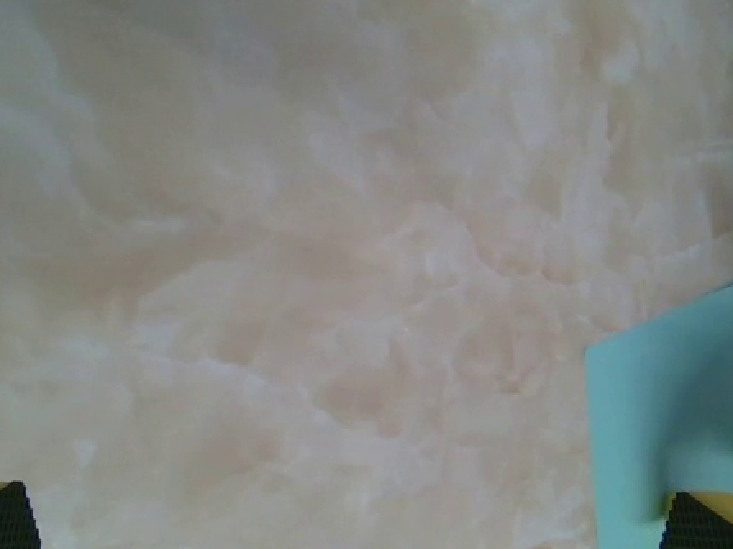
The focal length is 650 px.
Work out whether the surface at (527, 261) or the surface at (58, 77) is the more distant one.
the surface at (527, 261)
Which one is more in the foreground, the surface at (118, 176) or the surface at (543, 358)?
the surface at (118, 176)
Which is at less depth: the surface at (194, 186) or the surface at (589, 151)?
the surface at (194, 186)
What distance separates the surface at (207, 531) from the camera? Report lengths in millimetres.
166mm
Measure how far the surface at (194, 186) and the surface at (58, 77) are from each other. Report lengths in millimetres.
38mm
